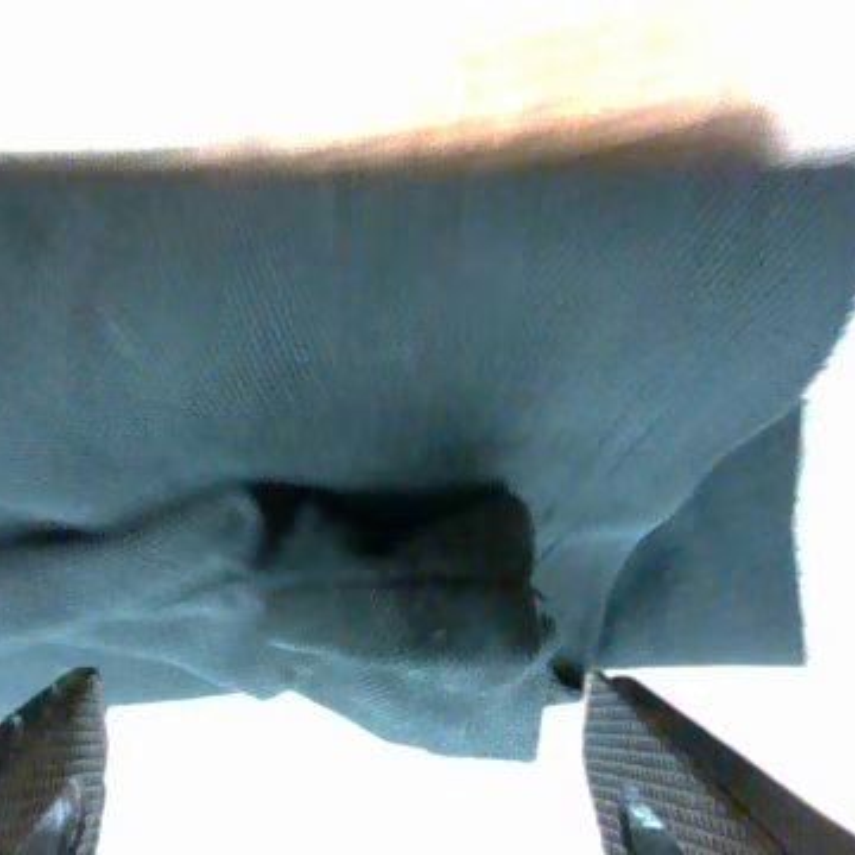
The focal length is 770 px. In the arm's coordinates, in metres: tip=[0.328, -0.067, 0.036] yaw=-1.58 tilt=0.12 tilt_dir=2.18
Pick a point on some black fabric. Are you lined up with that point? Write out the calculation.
Black fabric: at (41, 412)
Spot straight below the gripper: (371, 640)
Offset right in the picture ≈ -0.043 m
Offset up in the picture ≈ 0.031 m
Picture right, in the arm's axes = (cos(yaw), sin(yaw)) = (cos(-1.58), sin(-1.58)) = (-0.009, -1.000)
Picture up, in the arm's axes = (-sin(yaw), cos(yaw)) = (1.000, -0.009)
Move = offset right × picture right + offset up × picture up = -0.043 × (-0.009, -1.000) + 0.031 × (1.000, -0.009) = (0.031, 0.043) m
Target = tip + move = (0.328, -0.067) + (0.031, 0.043) = (0.359, -0.024) m
Length of the move = √(0.031² + 0.043²) = 0.053 m
Lined up (within 0.02 m)? 0.053 ≥ 0.02, so no
